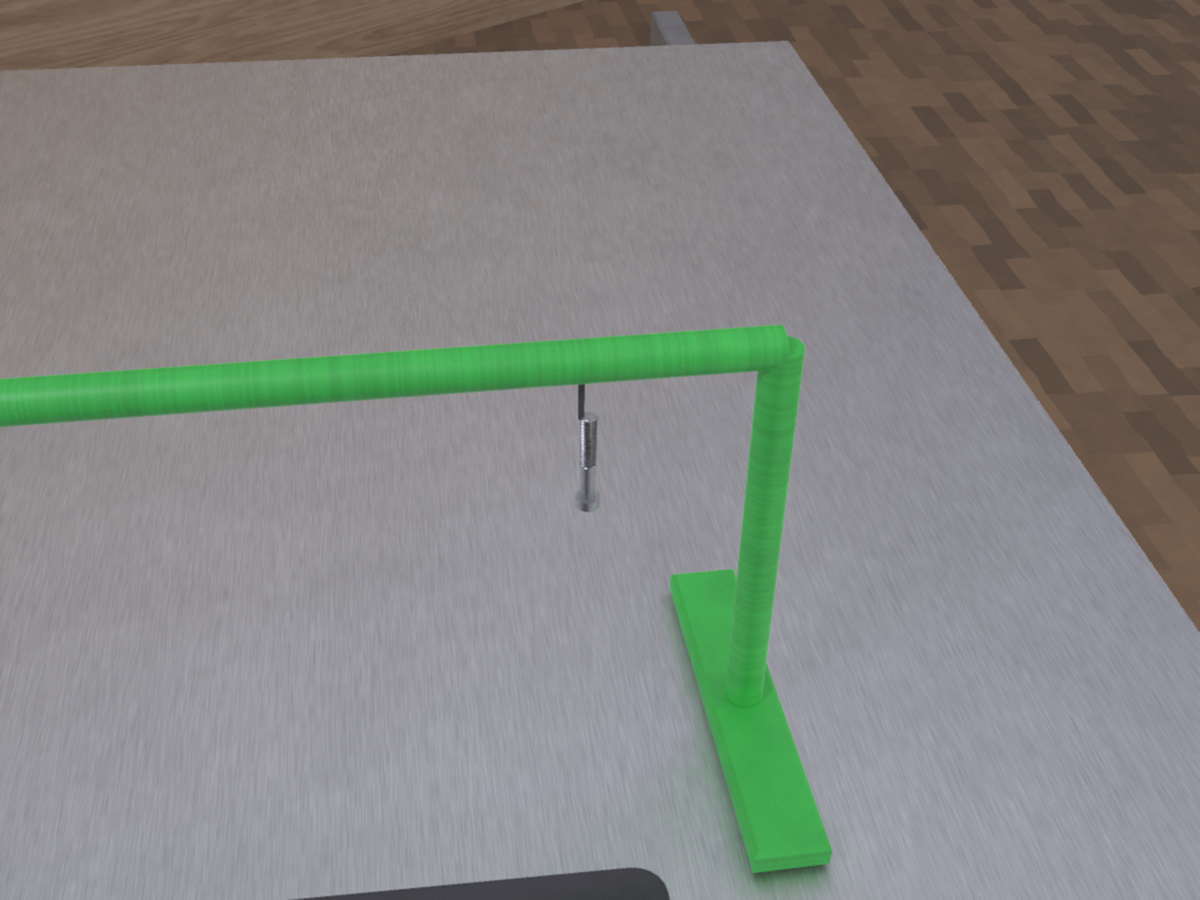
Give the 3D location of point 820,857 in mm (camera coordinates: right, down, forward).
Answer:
(83, 153, 532)

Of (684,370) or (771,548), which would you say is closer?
(684,370)

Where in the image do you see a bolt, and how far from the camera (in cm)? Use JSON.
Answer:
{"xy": [588, 455], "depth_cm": 49.9}

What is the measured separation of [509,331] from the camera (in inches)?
33.00

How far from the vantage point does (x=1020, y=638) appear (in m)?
0.637

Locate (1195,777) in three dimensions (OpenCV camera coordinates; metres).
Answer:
(0.242, 0.133, 0.574)

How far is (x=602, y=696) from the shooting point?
0.604 m

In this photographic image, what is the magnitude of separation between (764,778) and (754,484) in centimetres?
12.3

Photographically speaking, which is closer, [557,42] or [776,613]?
[776,613]

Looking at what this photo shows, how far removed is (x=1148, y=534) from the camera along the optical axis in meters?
2.130

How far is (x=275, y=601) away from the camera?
64.8 cm

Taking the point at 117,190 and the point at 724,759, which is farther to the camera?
the point at 117,190

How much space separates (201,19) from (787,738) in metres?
3.043

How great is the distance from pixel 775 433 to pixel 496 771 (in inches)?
7.27

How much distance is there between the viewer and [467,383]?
46.7 centimetres

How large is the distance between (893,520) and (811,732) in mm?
151

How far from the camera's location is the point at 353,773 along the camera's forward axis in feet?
1.864

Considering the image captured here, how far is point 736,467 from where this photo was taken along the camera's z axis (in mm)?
736
